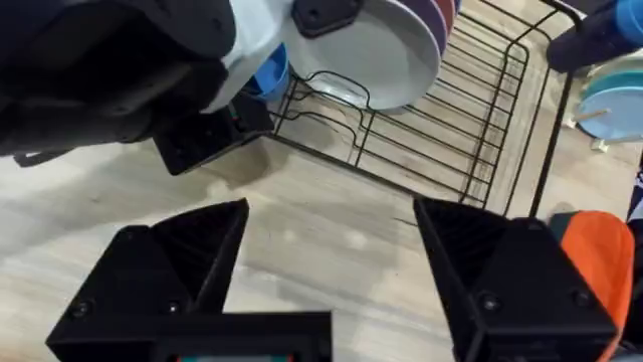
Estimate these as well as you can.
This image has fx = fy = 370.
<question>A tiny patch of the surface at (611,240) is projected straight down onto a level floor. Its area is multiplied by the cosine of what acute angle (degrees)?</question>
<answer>67</answer>
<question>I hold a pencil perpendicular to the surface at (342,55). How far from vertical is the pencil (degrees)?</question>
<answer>71</answer>
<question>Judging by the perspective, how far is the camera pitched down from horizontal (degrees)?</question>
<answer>78</answer>
